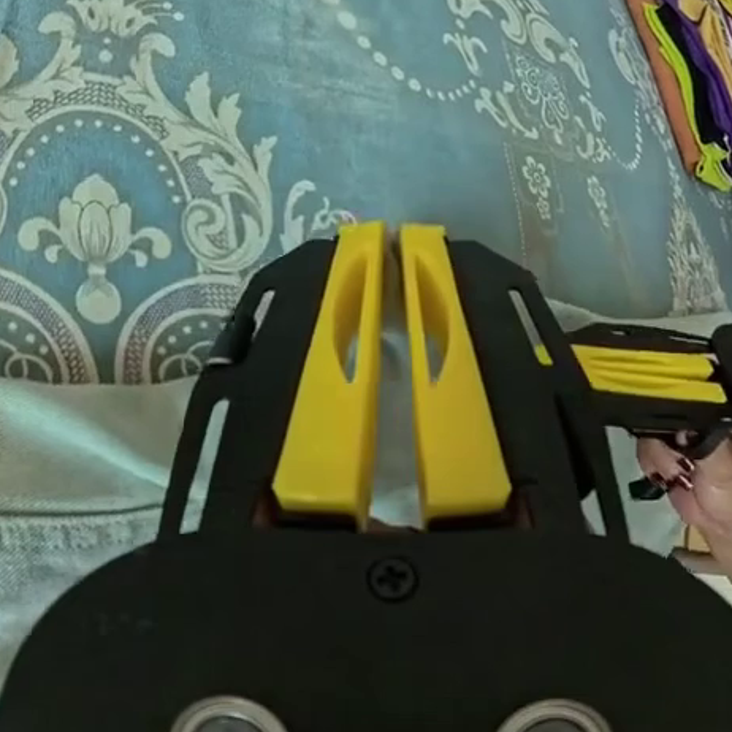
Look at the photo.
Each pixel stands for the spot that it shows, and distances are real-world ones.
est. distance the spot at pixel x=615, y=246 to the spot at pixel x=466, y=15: 288 millimeters
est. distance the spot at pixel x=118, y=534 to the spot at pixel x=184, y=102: 195 millimeters
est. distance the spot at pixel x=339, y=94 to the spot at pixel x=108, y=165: 144 millimeters
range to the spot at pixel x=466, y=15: 300 millimeters
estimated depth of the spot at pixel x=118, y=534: 147 millimeters
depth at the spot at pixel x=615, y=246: 423 millimeters
